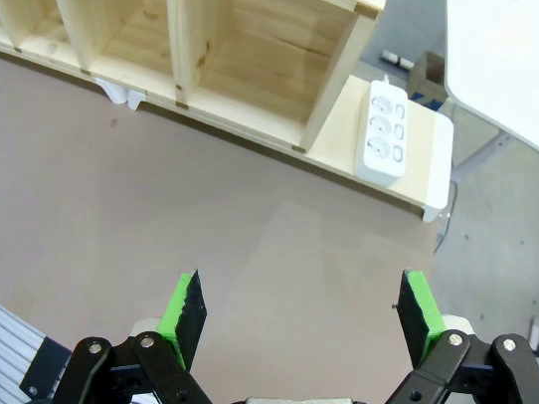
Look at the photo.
Question: Does a 160 millimetres opening suffice to grasp the white power strip across its width?
(A) No
(B) Yes
Answer: (B)

